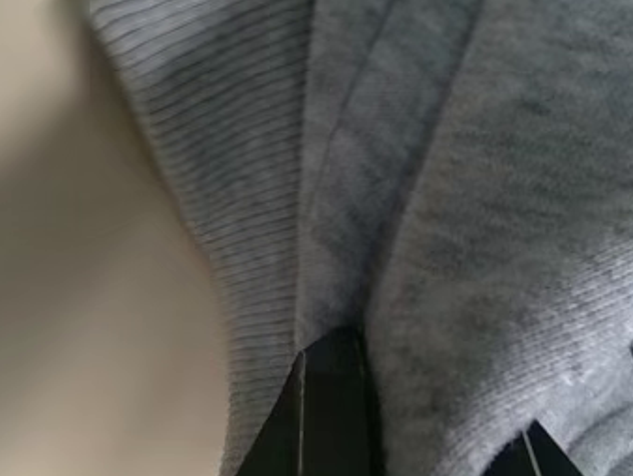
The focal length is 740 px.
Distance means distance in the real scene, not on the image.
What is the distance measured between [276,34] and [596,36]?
4.0 cm

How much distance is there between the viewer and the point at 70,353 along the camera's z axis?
0.120 meters

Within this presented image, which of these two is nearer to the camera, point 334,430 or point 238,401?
point 334,430

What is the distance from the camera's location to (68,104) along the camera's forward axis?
0.117 meters

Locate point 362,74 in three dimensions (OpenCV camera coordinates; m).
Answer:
(0.006, -0.021, 0.095)

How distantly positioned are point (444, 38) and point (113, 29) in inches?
1.64

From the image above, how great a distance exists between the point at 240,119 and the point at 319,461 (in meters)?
0.053

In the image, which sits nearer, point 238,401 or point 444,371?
point 444,371

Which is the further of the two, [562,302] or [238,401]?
[238,401]

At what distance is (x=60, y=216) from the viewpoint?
0.389 feet

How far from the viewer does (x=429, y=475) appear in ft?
0.208

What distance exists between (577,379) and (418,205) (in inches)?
1.01

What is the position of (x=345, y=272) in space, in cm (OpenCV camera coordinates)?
(0.3, 0.4, 8.9)

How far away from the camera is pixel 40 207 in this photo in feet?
0.383

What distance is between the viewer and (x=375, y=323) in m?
0.079

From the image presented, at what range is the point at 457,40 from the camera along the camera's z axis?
92 millimetres

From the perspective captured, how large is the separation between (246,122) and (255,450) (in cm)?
5.0

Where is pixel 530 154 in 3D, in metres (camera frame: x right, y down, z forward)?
(0.023, -0.009, 0.080)

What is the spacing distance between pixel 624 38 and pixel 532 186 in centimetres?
2.1

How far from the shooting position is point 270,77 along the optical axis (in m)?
0.101

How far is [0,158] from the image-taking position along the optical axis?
0.370ft
